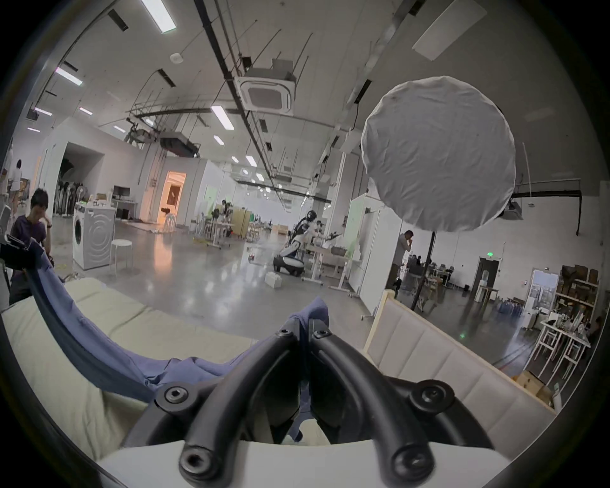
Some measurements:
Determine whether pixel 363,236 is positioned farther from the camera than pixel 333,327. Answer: Yes
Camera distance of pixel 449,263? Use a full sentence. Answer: The estimated depth of pixel 449,263 from the camera is 6.50 m.
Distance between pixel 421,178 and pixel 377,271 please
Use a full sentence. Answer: The estimated distance from pixel 377,271 to pixel 421,178 is 2.21 m.
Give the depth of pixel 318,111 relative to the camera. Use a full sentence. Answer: From the lens, pixel 318,111 is about 4.75 m away.
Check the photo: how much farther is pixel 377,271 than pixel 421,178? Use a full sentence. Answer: The front-to-back separation from pixel 421,178 back to pixel 377,271 is 1.99 m.
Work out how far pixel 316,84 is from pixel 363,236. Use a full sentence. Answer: The distance separating pixel 316,84 and pixel 363,236 is roughly 4.23 m.
